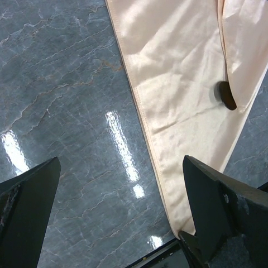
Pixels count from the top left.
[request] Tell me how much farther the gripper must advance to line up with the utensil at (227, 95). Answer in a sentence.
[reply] Only counting the approach direction, the utensil at (227, 95) is forward of the fingertip plane by 20.5 cm.
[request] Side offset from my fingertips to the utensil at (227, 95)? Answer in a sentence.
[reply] The sideways correction needed to align the end effector with the utensil at (227, 95) is 17.8 cm right.
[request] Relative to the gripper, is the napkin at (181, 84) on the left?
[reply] no
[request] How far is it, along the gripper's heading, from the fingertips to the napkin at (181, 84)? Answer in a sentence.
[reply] The gripper's remaining advance to be level with the napkin at (181, 84) is 20.4 cm.
